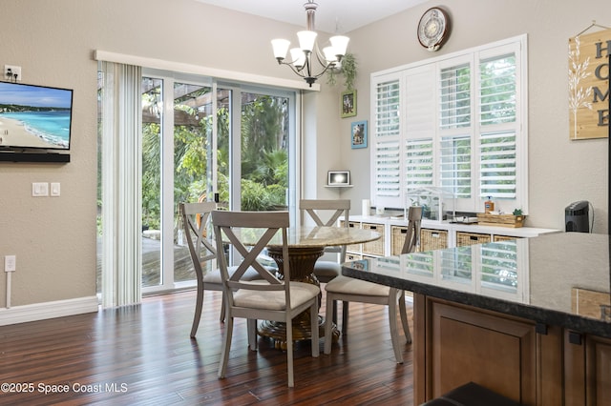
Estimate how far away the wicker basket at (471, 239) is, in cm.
407.8
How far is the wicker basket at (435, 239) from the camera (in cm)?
440.2
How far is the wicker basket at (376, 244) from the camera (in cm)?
494.1
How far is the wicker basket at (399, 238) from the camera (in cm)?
470.7
